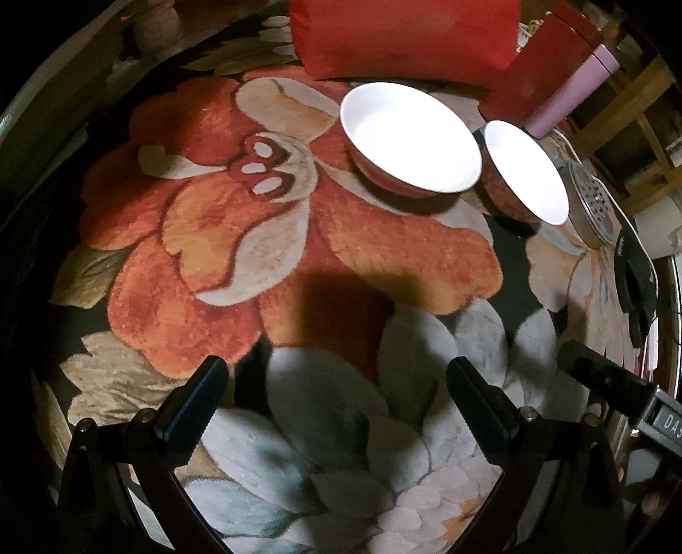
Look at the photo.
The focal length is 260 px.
camera to the surface at (150, 341) distance pls
(in mm) Just the number.
139

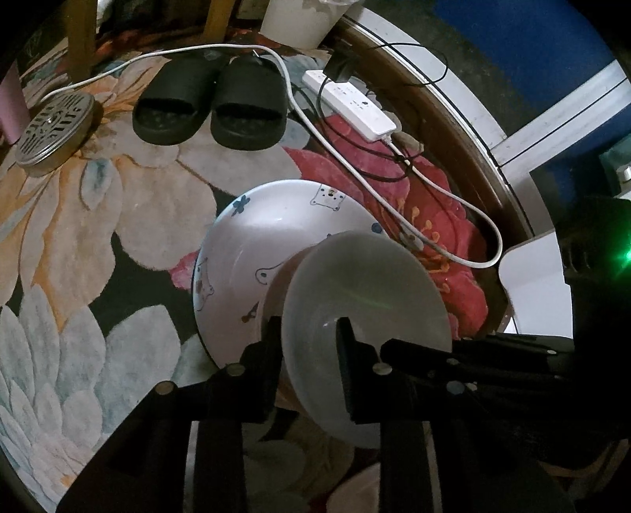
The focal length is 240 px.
camera to the surface at (351, 62) distance pls
(in mm) Just the number.
307

